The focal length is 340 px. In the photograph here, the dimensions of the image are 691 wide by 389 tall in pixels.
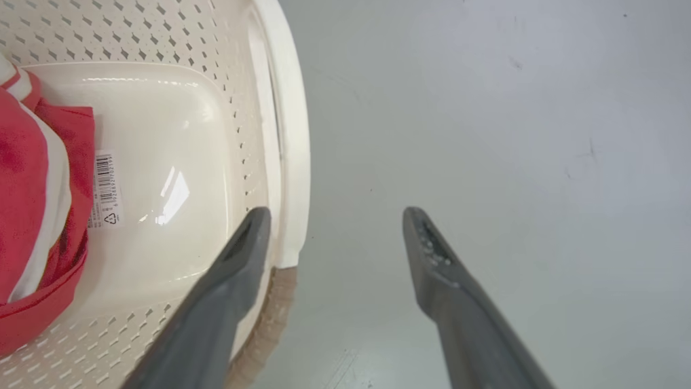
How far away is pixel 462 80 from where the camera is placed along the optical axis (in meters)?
0.372

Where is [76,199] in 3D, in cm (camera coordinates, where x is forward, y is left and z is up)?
(21.7, 18.6, -0.3)

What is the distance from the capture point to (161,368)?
0.059m

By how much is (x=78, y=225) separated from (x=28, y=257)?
3.9 cm

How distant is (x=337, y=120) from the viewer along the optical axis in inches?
12.97

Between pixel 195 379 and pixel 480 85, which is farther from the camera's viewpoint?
pixel 480 85

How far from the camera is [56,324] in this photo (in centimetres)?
22.2

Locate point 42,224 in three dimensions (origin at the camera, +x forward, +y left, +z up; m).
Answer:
(0.189, 0.185, -0.018)

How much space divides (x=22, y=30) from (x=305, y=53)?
0.216 m

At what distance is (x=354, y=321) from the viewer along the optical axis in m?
0.293

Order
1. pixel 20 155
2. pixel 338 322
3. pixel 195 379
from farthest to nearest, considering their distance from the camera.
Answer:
pixel 338 322, pixel 20 155, pixel 195 379

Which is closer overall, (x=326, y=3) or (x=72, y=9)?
(x=72, y=9)

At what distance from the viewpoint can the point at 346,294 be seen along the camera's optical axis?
11.63 inches

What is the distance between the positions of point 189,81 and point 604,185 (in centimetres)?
45.6

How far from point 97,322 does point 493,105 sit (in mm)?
423

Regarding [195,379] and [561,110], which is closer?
[195,379]

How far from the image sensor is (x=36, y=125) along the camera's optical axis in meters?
0.190

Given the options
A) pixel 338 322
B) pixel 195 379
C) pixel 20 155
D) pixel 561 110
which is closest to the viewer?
pixel 195 379

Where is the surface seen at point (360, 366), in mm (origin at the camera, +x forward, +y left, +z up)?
(290, -13, -151)

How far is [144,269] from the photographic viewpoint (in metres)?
0.255

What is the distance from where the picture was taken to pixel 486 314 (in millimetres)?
74

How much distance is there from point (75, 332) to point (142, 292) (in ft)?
0.163

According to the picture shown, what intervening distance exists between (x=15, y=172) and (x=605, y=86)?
578mm
